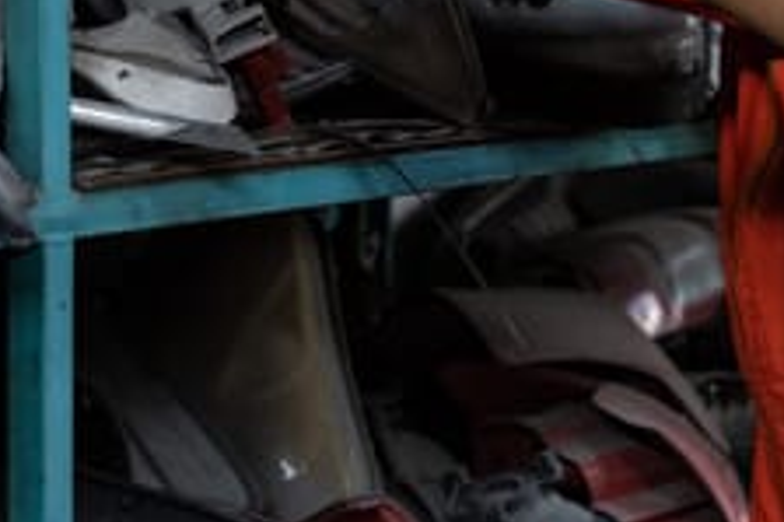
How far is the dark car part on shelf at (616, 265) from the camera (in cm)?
315.2
